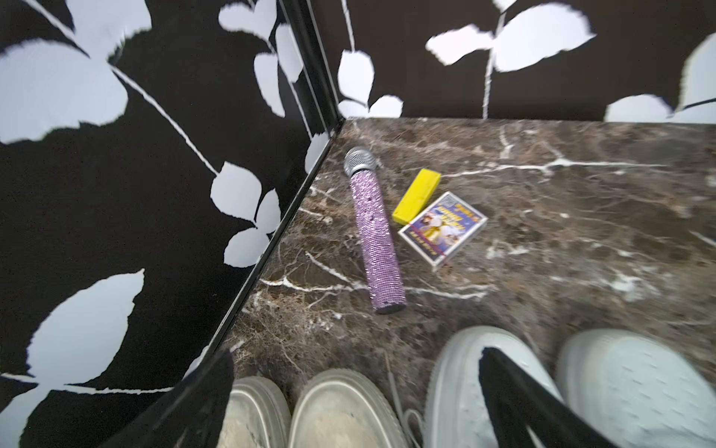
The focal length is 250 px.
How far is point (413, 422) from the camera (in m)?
0.223
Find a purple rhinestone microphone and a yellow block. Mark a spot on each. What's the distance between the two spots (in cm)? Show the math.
Purple rhinestone microphone: pixel (359, 165), depth ≈ 36.7 cm
Yellow block: pixel (423, 185), depth ≈ 35.6 cm
Gap in the image plane ≈ 9.5 cm
Depth gap = 36.7 − 35.6 = 1.1 cm
Distance = √(gap in the image plane² + depth gap²) = √(9.5² + 1.1²) = 9.6 cm
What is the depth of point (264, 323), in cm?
31.1
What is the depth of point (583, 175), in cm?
32.1
